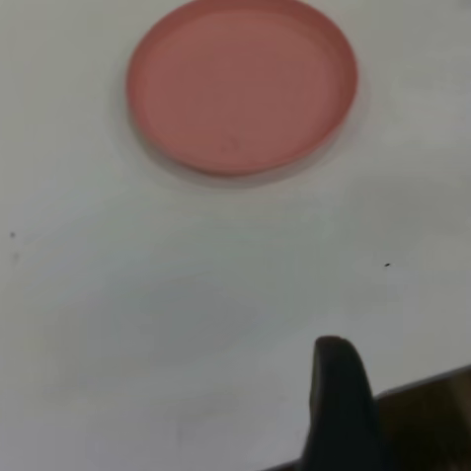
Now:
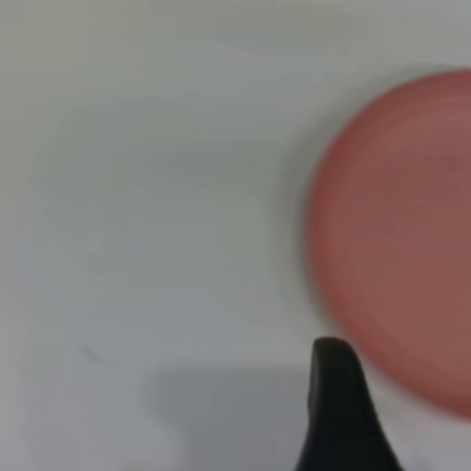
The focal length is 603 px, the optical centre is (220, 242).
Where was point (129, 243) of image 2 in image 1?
[20, 159]
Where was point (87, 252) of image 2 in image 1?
out of view
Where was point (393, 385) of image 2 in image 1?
[215, 180]
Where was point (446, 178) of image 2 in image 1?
[211, 64]
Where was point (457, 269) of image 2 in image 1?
[233, 108]
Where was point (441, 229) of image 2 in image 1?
[217, 91]
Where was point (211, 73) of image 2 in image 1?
[45, 50]
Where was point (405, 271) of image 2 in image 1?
[203, 119]
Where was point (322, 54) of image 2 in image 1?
[114, 22]
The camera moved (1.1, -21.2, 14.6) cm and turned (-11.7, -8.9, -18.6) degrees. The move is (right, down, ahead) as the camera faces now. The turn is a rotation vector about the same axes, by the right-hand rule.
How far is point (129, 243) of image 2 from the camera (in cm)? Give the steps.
Match in image 1: (20, 159)
Lens distortion: small
Without the rotation = (20, 159) rotated by (11.7, 8.9, 18.6) degrees = (167, -12)
Parallax in y = -12 - 243 = -255 px
Pixels from centre = -12 - 242 = -254 px
Depth = (focal length · move down - pixels from centre · move ahead) / parallax = (603 · (-21.2) - (-254) · 14.6) / (-255) = (-12783.6 - (-3708.4)) / (-255) = -9075.2 / (-255) = 35.6 cm
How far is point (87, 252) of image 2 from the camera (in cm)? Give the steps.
Match in image 1: out of view, so can't triangulate
Depth by eye ≈ 36.0 cm
